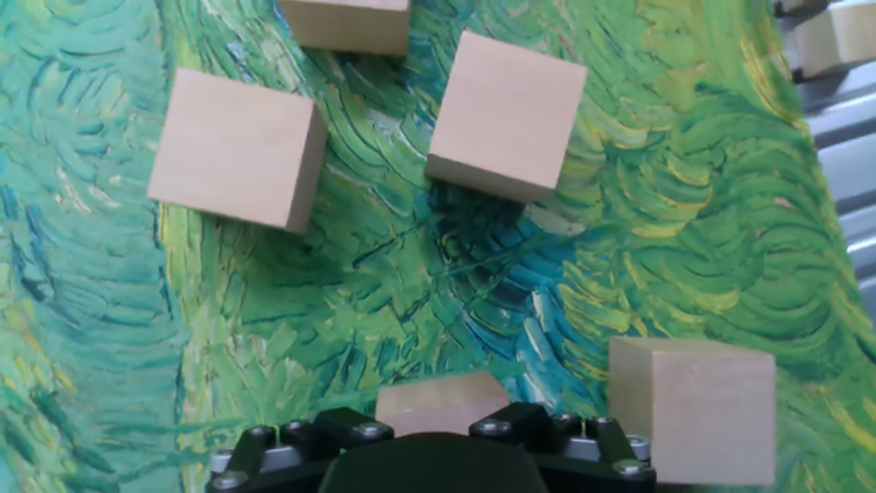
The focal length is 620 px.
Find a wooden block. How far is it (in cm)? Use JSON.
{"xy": [691, 388], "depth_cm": 27.7}
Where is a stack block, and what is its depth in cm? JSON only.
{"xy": [440, 404], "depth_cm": 27.6}
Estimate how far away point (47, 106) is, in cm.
32.1
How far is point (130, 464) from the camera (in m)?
0.315
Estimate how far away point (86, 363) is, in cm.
31.6
